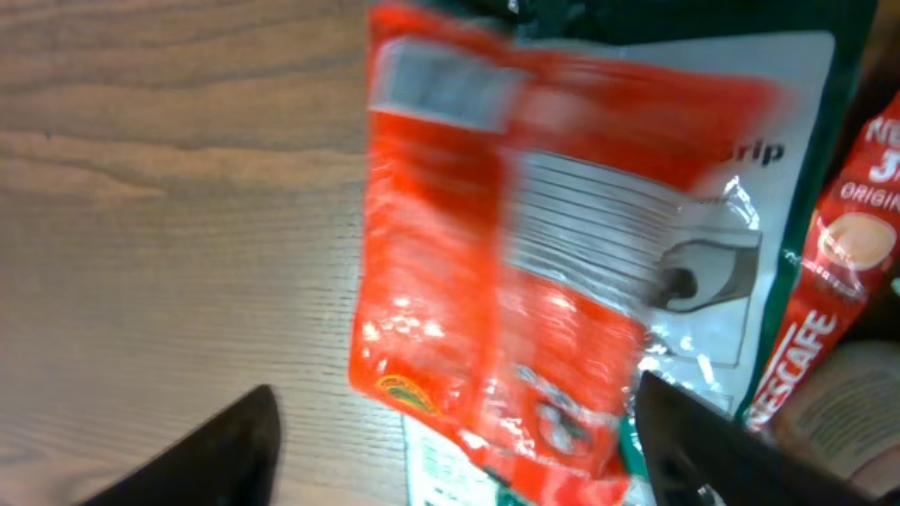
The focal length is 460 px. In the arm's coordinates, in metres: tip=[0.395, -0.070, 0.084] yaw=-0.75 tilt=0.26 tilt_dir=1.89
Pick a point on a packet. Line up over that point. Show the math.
Packet: at (851, 250)
Where the gripper would land: (481, 322)
Offset right in the image ≈ 0.108 m
Offset up in the image ≈ 0.020 m
Image right, in the arm's axes = (cos(yaw), sin(yaw)) = (cos(-0.75), sin(-0.75)) = (0.732, -0.682)
Image up, in the arm's axes = (-sin(yaw), cos(yaw)) = (0.682, 0.732)
Move = offset right × image right + offset up × image up = 0.108 × (0.732, -0.682) + 0.020 × (0.682, 0.732) = (0.093, -0.059) m
Goal = tip + move = (0.395, -0.070) + (0.093, -0.059) = (0.488, -0.129) m
Length of the move = √(0.093² + (-0.059)²) = 0.110 m
Lined up already (within 0.02 m)? 0.110 ≥ 0.02, so no
